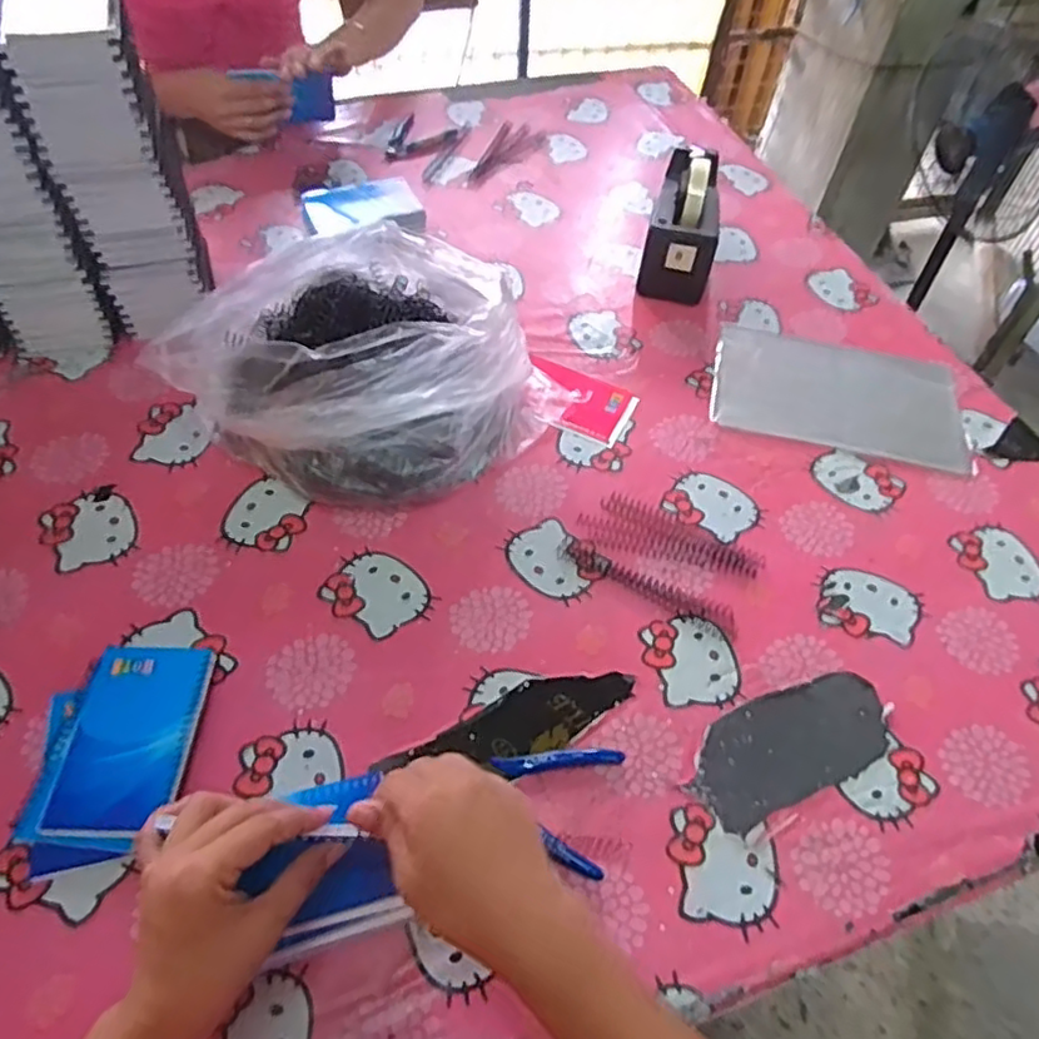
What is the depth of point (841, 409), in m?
0.81
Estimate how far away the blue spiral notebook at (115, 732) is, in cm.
53.1
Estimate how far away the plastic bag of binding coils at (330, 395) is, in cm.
68.9
